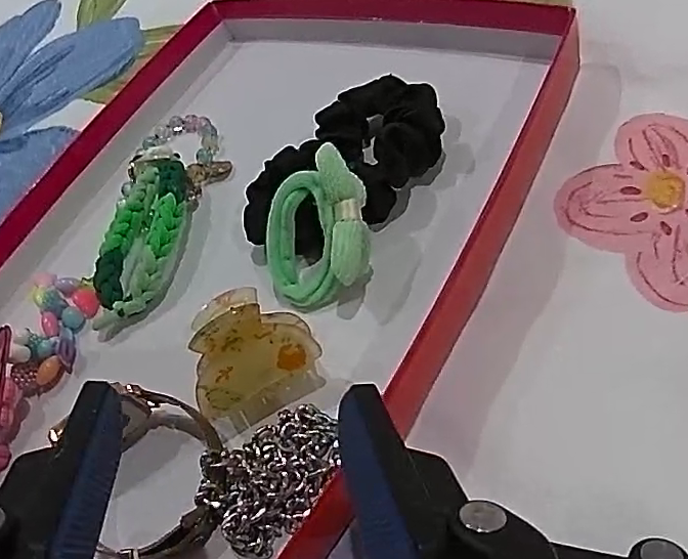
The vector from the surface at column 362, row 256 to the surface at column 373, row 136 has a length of 2.6 inches.
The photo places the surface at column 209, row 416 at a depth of 7.5 inches.
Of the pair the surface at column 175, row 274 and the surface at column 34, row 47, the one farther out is the surface at column 34, row 47.
